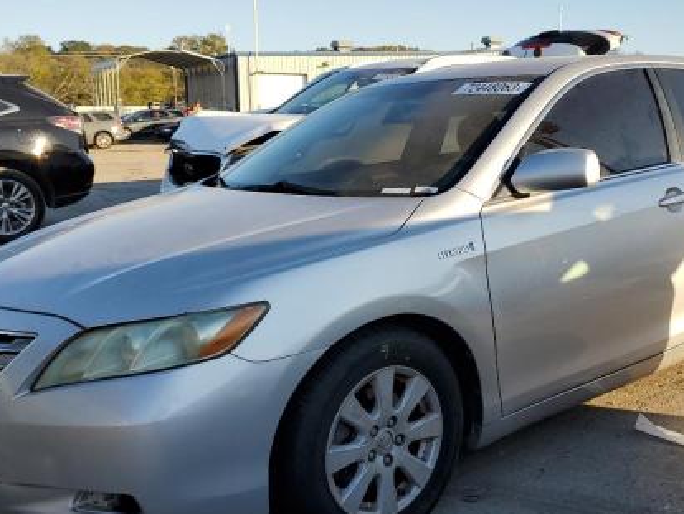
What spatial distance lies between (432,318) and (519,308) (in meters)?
0.39

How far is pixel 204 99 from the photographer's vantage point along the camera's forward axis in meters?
47.0

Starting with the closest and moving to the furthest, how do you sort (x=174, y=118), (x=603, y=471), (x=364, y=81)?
(x=603, y=471) → (x=364, y=81) → (x=174, y=118)

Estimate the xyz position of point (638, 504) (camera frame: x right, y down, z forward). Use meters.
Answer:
(1.06, 0.89, 3.07)

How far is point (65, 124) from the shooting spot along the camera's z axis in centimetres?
950

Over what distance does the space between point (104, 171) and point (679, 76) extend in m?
17.2

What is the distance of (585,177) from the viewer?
3117 millimetres

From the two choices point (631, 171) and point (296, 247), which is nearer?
point (296, 247)

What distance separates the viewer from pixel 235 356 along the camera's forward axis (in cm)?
251

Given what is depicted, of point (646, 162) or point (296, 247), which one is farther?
point (646, 162)

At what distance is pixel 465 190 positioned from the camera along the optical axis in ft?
10.3

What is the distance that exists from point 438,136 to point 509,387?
1.06 meters

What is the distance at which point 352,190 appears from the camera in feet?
11.3

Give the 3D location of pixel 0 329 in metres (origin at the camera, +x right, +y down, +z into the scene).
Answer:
(-1.02, 0.22, 2.74)

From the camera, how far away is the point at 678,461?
341 cm

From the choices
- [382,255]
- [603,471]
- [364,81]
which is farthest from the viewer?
[364,81]

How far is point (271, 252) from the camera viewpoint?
281 cm

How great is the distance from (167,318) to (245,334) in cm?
22

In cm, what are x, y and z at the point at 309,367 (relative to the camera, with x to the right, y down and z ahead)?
(-9, 33, 262)

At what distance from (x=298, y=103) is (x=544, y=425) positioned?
223 inches

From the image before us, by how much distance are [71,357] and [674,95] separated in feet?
9.53

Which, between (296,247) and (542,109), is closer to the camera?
(296,247)

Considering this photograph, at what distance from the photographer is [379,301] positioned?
2738mm
